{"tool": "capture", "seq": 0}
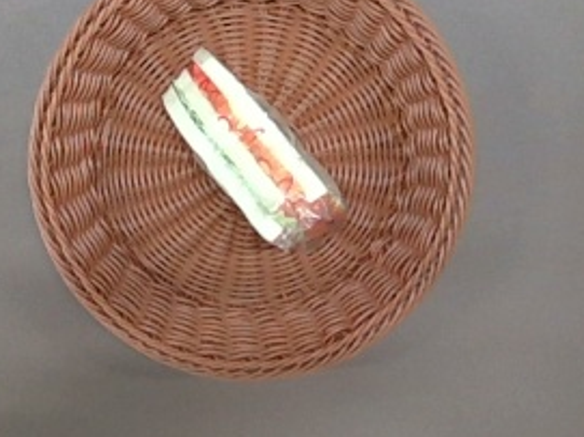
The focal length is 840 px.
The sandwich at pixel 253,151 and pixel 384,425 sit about 10.4in from each other.
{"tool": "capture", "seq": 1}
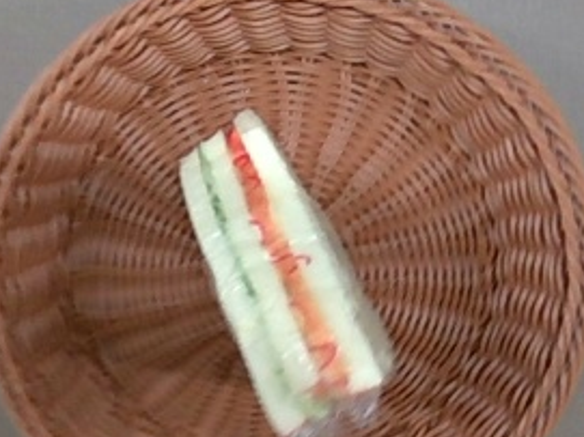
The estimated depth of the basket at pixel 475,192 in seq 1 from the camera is 16.8in.
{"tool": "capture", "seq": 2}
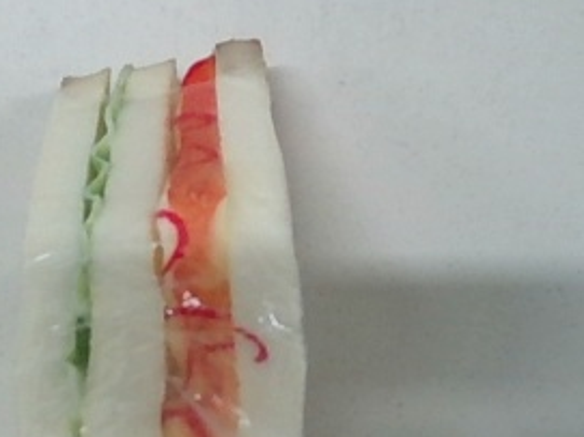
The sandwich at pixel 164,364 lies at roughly 4.8in from the camera.
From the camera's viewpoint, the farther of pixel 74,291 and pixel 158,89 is pixel 158,89.
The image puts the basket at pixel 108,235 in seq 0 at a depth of 23.3in.
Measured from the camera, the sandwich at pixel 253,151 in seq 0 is 20.0in away.
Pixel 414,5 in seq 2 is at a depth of 8.6in.
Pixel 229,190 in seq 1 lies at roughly 14.9in from the camera.
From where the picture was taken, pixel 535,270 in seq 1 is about 16.1in away.
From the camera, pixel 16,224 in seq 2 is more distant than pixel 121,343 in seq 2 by 3.7in.
